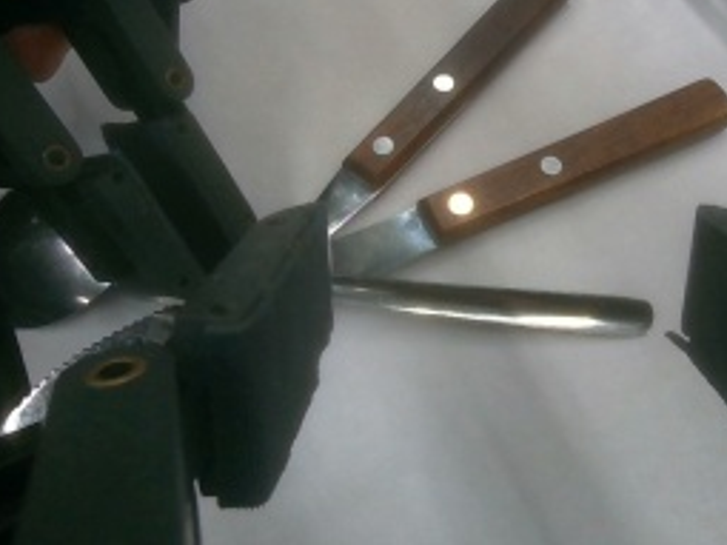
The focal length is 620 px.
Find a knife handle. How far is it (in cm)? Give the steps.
Pixel: (451, 84)
Edge pixels: (442, 57), (477, 90)
Size in pixels = √((477 − 442)² + (90 − 57)²) = 48 px
Physical size ≈ 1.4 cm
Distance = focal length × physical size / size in pixels = 620 × 1.4 / 48 = 18.1 cm
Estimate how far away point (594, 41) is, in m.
0.20
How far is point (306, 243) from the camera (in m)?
0.09
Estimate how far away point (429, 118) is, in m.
0.17
